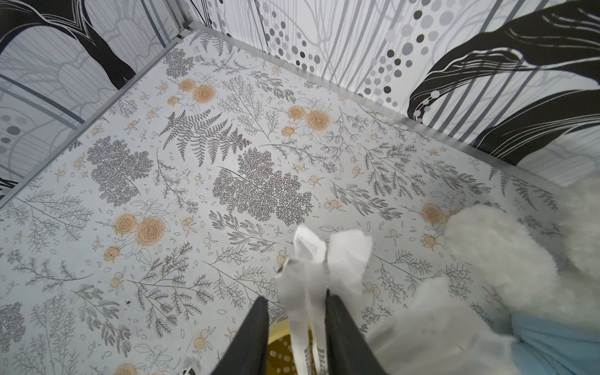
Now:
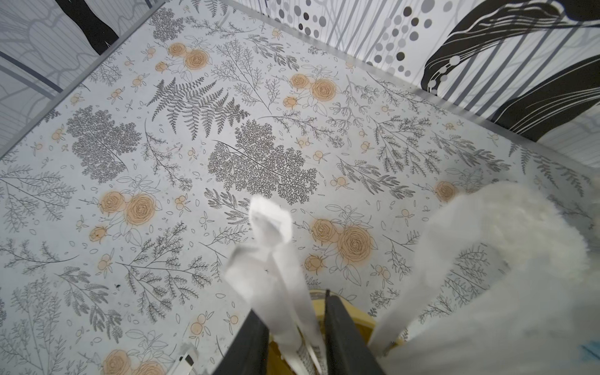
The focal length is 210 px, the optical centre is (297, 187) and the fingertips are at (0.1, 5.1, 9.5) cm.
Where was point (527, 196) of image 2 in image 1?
[498, 219]
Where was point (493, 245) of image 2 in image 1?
[474, 264]
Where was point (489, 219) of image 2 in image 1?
[465, 240]
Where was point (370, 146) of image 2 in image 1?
[360, 171]
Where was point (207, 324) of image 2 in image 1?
[209, 339]
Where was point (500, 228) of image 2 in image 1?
[475, 249]
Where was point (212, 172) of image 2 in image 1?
[216, 196]
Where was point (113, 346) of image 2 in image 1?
[122, 360]
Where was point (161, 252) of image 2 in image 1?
[169, 271]
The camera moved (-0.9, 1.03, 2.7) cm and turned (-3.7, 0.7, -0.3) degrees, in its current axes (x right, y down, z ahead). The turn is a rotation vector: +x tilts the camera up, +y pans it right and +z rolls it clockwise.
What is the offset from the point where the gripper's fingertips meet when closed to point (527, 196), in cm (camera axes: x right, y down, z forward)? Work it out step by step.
Same point in image 1: (498, 219)
Lens distortion: small
Corrected for the turn = (498, 219) rotated by (3.7, -0.7, 0.3) degrees = (491, 206)
Shift in x = 491 - 527 = -36 px
Pixels from centre = 491 - 297 = 194 px
Depth = (focal length × move right - pixels from centre × move ahead) / shift = (210 × (-0.9) - 194 × 2.7) / (-36) = (-189 - 523.8) / (-36) = -712.8 / (-36) = 19.8 cm
Right of the camera = (x - centre x) × depth / focal length = (527 - 297) × 19.8 / 210 = 21.7 cm
Down from the camera = (y - centre y) × depth / focal length = (196 - 187) × 19.8 / 210 = 0.8 cm
Offset = (right, down, depth) - fingertips = (21.7, 0.8, 19.8) - (0.1, 5.1, 9.5) = (21.6, -4.3, 10.3) cm
Is that point where the fingertips would close? no
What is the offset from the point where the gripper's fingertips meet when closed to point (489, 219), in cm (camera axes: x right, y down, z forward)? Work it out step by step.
Same point in image 1: (465, 240)
Lens distortion: small
Corrected for the turn = (465, 240) rotated by (3.7, -0.7, 0.3) degrees = (458, 226)
Shift in x = 458 - 489 = -31 px
Pixels from centre = 458 - 297 = 161 px
Depth = (focal length × move right - pixels from centre × move ahead) / shift = (210 × (-0.9) - 161 × 2.7) / (-31) = (-189 - 434.7) / (-31) = -623.7 / (-31) = 20.1 cm
Right of the camera ≈ 18.4 cm
Down from the camera ≈ 2.8 cm
Offset = (right, down, depth) - fingertips = (18.4, 2.8, 20.1) - (0.1, 5.1, 9.5) = (18.3, -2.3, 10.6) cm
Is that point where the fingertips would close? no
